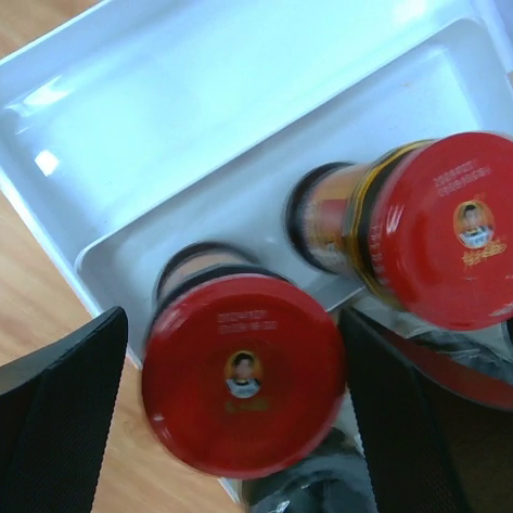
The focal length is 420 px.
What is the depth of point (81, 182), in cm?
24.5
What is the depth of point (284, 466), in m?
0.137
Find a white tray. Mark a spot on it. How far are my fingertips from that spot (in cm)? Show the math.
Where the fingertips would meet: at (232, 316), depth ≈ 14.9 cm
White tray: at (157, 127), depth ≈ 24.7 cm
Ahead = object depth - fingertip depth = 24.7 - 14.9 = 9.8 cm
Right of the fingertips ≈ -4.5 cm
Down from the fingertips ≈ -9.7 cm
Straight-line distance = √(ahead² + right² + down²) = √(9.8² + (-4.5)² + (-9.7)²) = 14.5 cm
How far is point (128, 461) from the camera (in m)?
0.275
